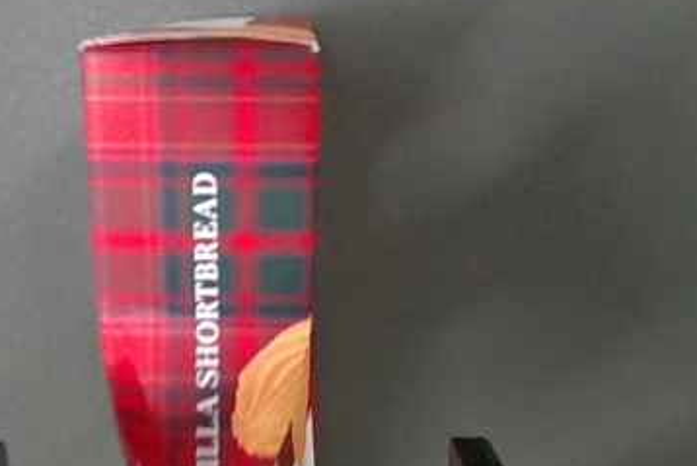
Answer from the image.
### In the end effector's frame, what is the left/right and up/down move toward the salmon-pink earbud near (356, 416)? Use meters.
not found

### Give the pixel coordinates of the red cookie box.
(205, 351)

